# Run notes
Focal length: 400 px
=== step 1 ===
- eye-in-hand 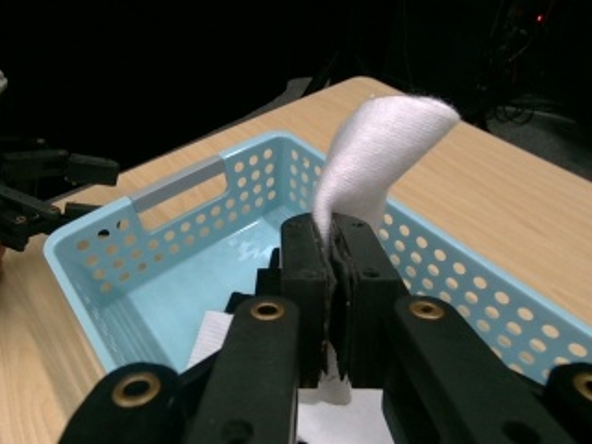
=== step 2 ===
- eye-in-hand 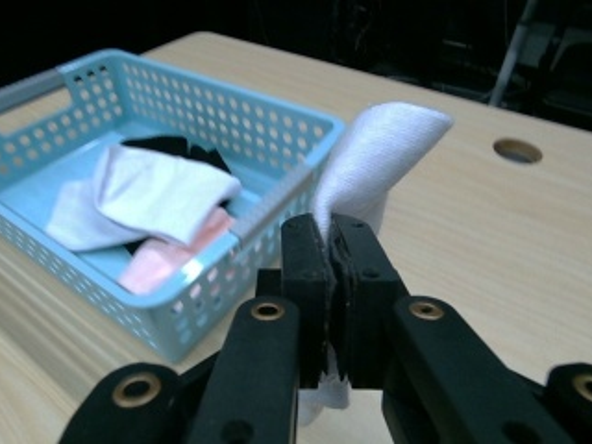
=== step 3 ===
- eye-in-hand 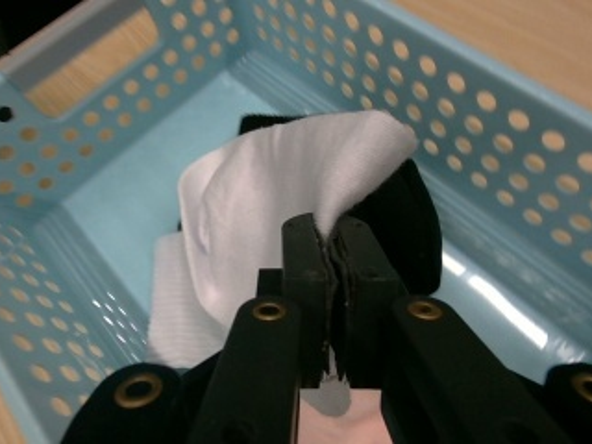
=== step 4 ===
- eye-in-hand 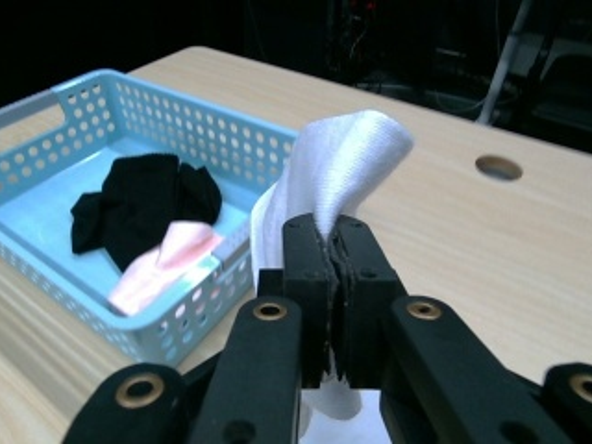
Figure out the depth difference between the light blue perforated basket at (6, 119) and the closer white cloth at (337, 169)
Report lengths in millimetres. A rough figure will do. Roughly 255 mm.
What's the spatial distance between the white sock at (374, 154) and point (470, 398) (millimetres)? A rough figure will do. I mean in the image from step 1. Around 79 mm, point to point.
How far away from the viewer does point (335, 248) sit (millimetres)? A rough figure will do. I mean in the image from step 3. I'd say 96 mm.
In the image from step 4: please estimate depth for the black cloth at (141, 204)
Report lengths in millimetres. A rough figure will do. 361 mm from the camera.
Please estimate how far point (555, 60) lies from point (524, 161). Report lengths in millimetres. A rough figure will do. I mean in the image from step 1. Close to 1514 mm.
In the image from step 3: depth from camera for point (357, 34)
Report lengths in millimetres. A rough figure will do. Looks like 197 mm.
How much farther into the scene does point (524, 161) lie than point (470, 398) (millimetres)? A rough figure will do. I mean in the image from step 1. Just about 411 mm.
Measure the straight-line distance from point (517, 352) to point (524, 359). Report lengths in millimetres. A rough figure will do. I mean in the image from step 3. Looks like 4 mm.
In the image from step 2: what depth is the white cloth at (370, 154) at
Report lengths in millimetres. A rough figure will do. 117 mm, roughly.
